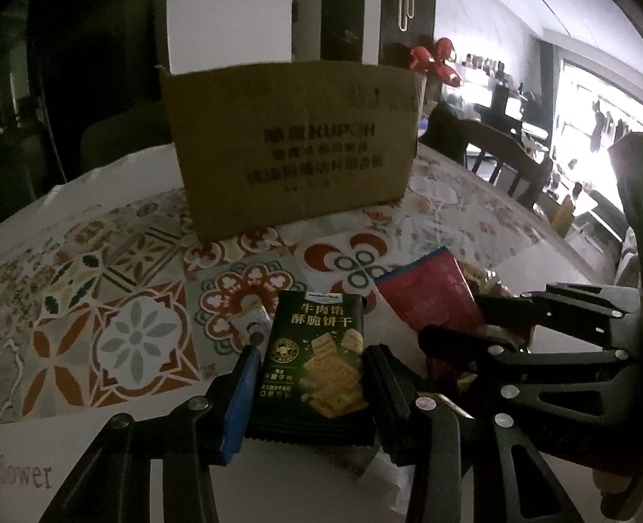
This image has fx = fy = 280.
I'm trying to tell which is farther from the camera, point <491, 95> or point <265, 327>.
Point <491, 95>, by depth.
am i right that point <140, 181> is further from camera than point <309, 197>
Yes.
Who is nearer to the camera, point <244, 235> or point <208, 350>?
Point <208, 350>, I think.
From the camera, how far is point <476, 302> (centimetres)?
14 cm or so.
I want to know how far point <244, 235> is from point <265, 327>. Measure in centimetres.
Just about 11 cm.
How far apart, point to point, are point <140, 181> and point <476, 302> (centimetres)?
Straight line: 46 cm.
